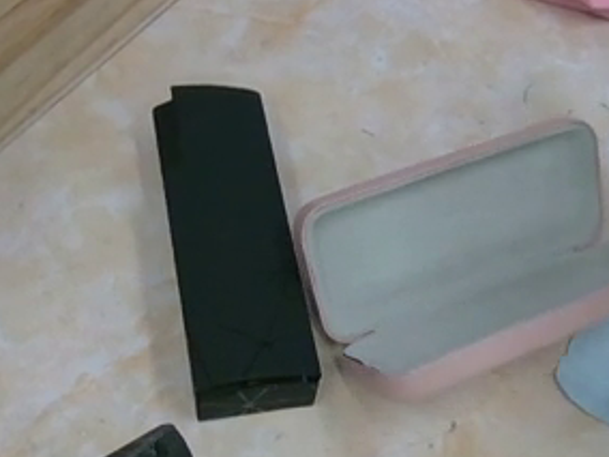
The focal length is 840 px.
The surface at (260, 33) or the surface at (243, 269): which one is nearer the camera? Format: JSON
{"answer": "surface at (243, 269)"}

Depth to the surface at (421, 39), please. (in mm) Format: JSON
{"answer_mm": 514}

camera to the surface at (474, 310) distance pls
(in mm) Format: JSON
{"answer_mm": 381}

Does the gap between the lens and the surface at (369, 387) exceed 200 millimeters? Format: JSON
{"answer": true}

